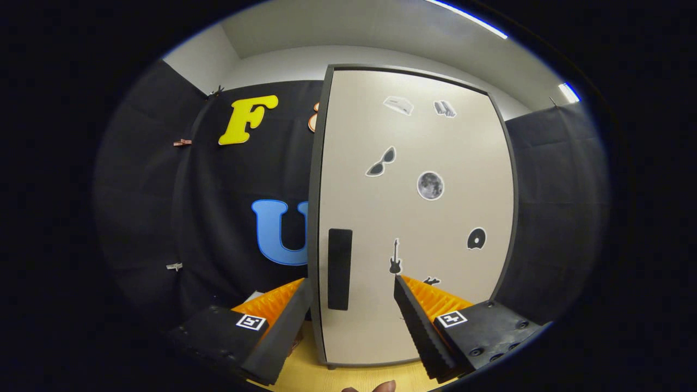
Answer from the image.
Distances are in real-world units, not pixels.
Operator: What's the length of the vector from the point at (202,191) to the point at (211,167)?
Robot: approximately 16.3 cm
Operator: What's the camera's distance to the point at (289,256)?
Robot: approximately 75.6 cm
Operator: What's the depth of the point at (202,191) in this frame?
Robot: approximately 72.2 cm
